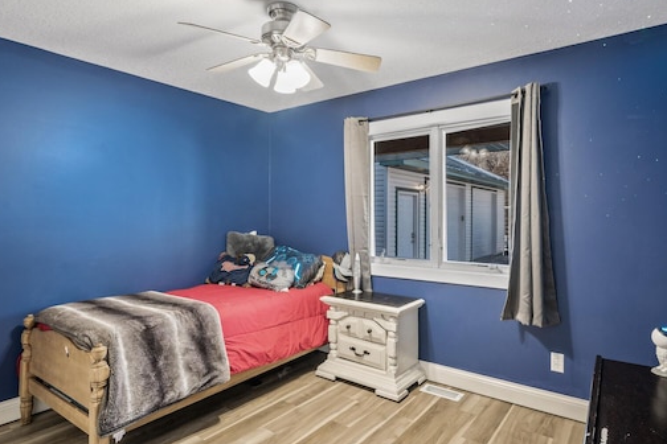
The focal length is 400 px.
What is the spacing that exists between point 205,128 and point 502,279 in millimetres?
2948

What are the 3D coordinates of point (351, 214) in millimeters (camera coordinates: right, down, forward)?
(171, -67, 3638)

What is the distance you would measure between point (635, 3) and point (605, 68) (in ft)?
1.49

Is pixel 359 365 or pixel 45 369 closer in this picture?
pixel 45 369

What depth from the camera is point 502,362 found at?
285 centimetres

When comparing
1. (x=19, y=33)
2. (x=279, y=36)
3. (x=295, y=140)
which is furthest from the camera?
(x=295, y=140)

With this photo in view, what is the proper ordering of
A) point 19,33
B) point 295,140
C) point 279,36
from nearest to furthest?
point 279,36 → point 19,33 → point 295,140

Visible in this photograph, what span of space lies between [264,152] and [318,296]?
1795mm

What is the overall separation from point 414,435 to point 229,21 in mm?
2724

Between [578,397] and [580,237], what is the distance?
104 cm

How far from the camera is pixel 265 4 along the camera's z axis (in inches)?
88.0

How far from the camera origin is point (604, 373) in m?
1.76

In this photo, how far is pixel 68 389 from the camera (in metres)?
2.34

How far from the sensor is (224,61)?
3.06 metres

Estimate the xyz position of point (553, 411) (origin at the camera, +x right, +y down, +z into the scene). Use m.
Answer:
(1.48, 1.27, 2.60)

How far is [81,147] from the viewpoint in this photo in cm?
311

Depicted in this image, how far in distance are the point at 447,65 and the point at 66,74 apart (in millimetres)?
2772

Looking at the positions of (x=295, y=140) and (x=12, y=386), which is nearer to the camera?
(x=12, y=386)

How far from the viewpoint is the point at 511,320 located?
280 cm

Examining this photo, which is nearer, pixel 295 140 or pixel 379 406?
pixel 379 406

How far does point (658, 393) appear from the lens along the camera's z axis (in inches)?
61.2

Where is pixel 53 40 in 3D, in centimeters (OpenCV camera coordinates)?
(-182, -119, 279)

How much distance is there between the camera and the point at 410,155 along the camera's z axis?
358cm
